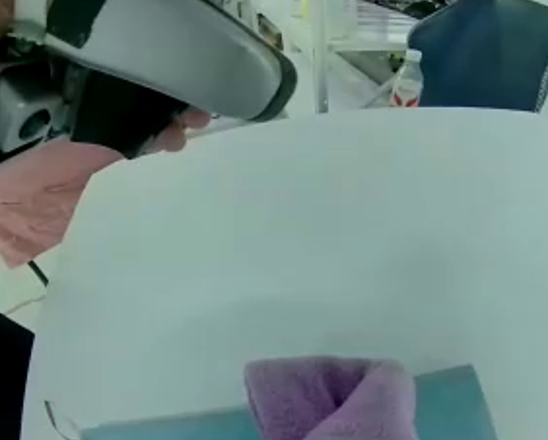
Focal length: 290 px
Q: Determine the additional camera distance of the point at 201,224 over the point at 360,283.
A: The gap is 2.6 inches.
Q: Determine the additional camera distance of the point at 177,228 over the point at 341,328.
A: The gap is 3.5 inches.
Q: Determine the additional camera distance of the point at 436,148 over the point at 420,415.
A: The gap is 6.9 inches.
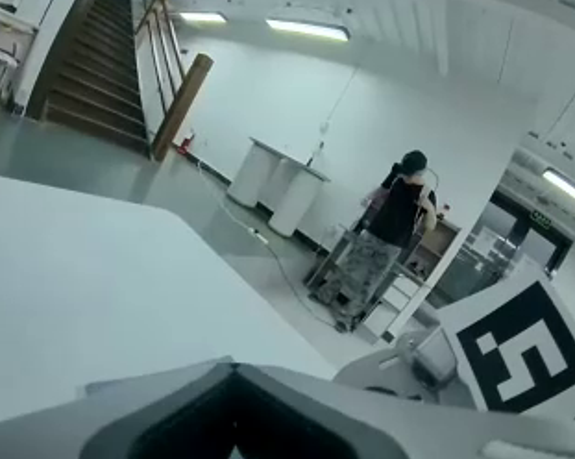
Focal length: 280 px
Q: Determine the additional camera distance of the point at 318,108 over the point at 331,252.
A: The gap is 27.1 inches.
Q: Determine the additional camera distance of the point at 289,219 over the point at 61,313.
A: The gap is 110.2 inches.
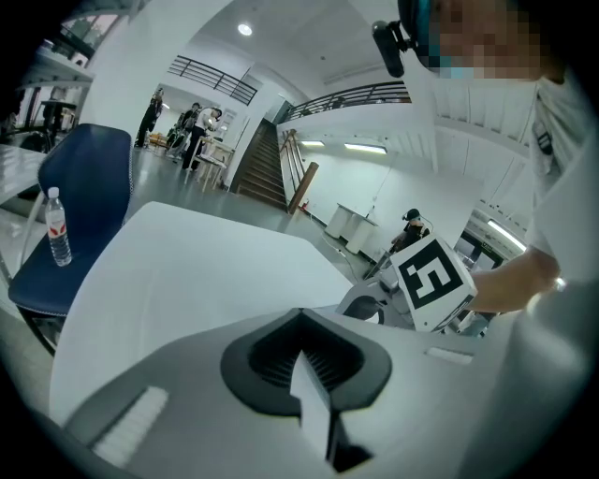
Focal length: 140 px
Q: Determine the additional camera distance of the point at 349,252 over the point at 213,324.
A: The gap is 105.8 inches.
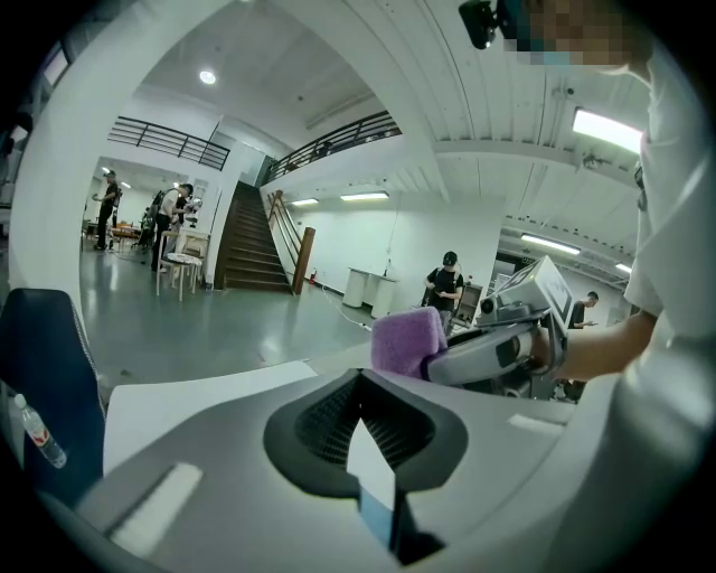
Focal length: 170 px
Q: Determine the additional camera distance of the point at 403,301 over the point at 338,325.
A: The gap is 39.0 inches.
